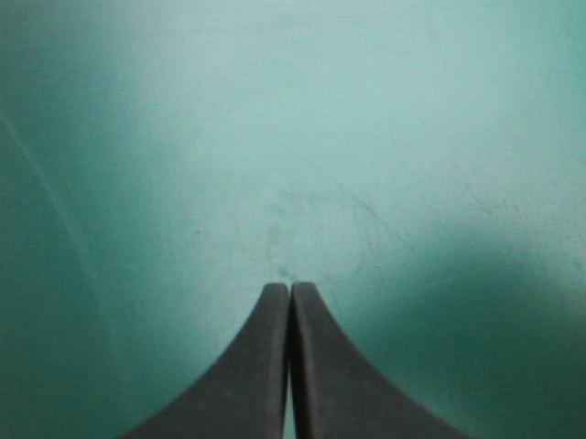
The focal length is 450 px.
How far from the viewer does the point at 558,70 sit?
0.473 metres

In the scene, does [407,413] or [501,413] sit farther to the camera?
[501,413]

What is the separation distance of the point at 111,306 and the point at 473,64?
0.396 meters

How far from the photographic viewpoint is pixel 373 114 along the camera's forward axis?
0.410m

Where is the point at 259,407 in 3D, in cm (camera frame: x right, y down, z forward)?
(-0.4, 3.0, 6.5)

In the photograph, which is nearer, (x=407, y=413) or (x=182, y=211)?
(x=407, y=413)

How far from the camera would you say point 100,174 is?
342 mm

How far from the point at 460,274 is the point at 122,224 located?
0.264 m

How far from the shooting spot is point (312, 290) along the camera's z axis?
10.9cm

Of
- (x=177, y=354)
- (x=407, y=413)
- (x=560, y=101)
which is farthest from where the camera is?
(x=560, y=101)

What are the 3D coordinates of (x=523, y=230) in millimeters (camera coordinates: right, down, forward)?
(201, 28, 392)

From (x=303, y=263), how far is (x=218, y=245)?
66 mm

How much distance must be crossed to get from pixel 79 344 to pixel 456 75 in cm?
39.8

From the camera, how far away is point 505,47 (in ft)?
1.550

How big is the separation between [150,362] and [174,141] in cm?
16.7

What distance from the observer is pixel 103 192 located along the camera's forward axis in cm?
33.7

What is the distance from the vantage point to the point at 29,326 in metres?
0.295

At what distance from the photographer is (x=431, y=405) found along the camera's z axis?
0.323 m

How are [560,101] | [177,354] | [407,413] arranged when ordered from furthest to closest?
[560,101] > [177,354] > [407,413]

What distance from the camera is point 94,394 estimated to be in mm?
287

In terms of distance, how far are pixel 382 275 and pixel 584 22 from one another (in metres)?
0.396

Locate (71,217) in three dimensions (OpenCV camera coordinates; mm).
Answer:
(-155, 14, 326)
